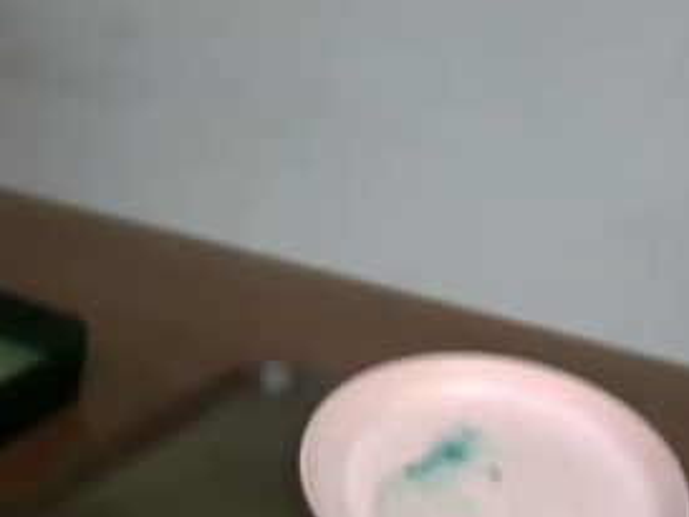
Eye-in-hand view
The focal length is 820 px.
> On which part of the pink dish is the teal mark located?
On its inner surface
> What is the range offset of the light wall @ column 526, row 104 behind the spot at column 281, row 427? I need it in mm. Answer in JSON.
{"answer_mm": 146}
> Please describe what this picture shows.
The slightly blurred picture shows a pale pink dish with a teal mark on a brown surface, beside a dark flat object and a dark green or black object at the left edge, with a plain light grey wall behind.
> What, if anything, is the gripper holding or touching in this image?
No gripper is visible in the image, and nothing is seen being held.
